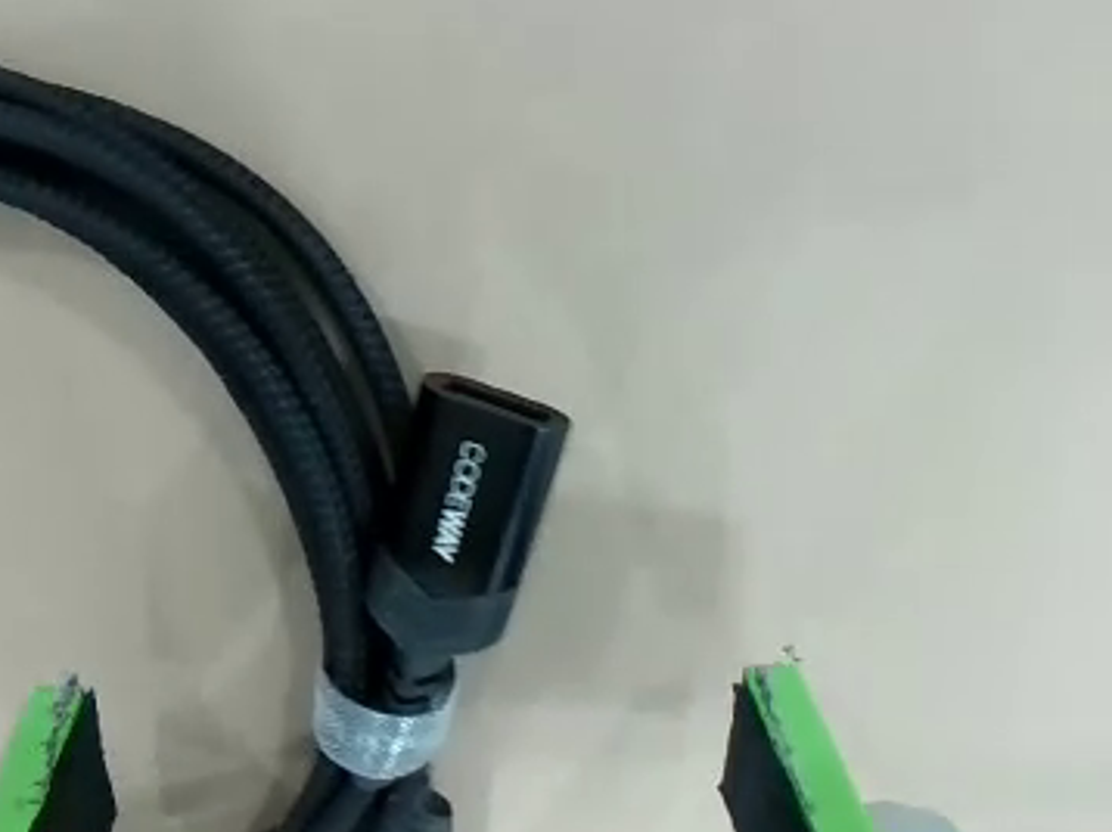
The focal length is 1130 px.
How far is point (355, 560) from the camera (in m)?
0.136
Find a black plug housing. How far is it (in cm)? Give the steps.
Position in the image: (476, 461)
Endpoints: (387, 512), (526, 555)
Span in the image = √((526 - 387)² + (555 - 512)²) = 145 px
Physical span ≈ 1.7 cm
Distance from the camera = focal length · physical span / span in the image = 1130 · 1.7 / 145 = 13.2 cm
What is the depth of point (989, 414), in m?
0.151
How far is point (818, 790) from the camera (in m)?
0.109
